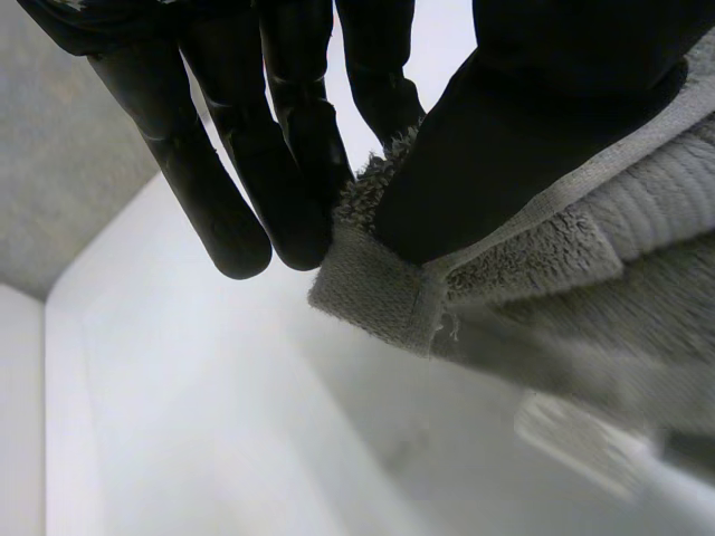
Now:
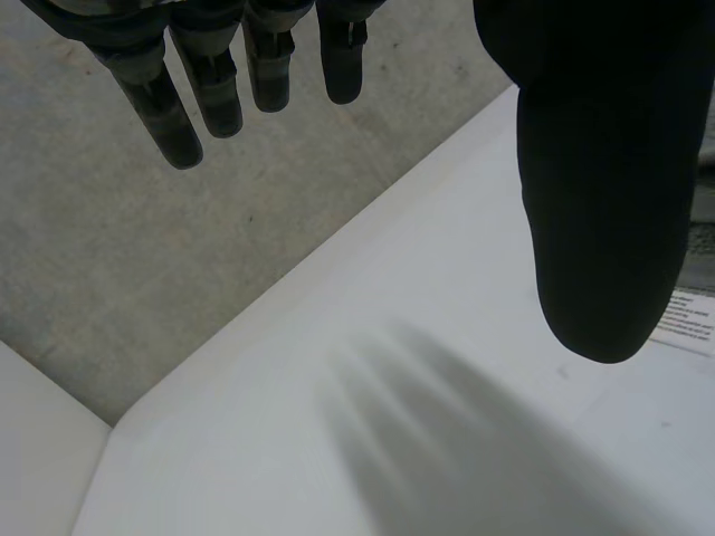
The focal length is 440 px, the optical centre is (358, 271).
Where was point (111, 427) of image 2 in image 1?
[42, 302]
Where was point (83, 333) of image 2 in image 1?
out of view
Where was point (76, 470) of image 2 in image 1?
[22, 346]
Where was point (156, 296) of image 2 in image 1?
[59, 159]
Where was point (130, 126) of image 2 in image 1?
out of view
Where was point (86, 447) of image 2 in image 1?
[23, 323]
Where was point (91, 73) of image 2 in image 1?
out of view
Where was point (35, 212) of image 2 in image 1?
out of view
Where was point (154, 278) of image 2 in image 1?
[51, 138]
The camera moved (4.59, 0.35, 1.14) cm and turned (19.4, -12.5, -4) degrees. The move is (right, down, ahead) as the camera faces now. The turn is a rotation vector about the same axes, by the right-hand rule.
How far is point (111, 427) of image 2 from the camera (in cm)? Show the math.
In image 1: (42, 302)
Lens distortion: small
Corrected for the turn = (42, 302) rotated by (-19.4, 12.5, 4) degrees = (147, 429)
Parallax in x = 147 - 111 = 36 px
Pixels from centre = 147 - 358 = -211 px
Depth = (focal length × move right - pixels from centre × move ahead) / parallax = (440 × 4.59 - (-211) × 1.14) / 36 = (2019.6 - (-240.54)) / 36 = 2260.14 / 36 = 62.8 cm
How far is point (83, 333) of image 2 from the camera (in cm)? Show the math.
In image 1: out of view, so can't triangulate
Depth ≈ 62.0 cm
